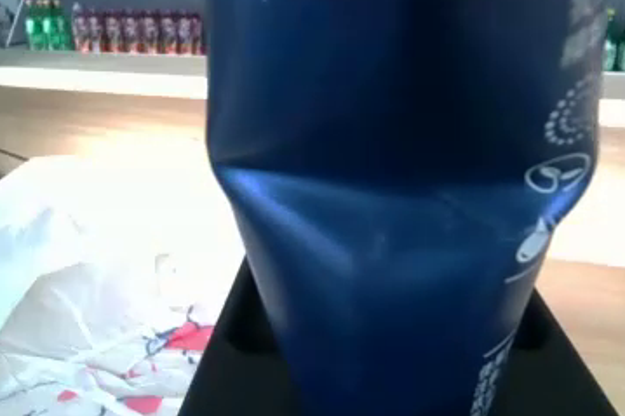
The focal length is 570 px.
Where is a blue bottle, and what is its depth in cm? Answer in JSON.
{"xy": [408, 23], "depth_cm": 4.5}
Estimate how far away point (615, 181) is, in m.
0.516
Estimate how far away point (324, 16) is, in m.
0.046
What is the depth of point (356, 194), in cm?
5.3
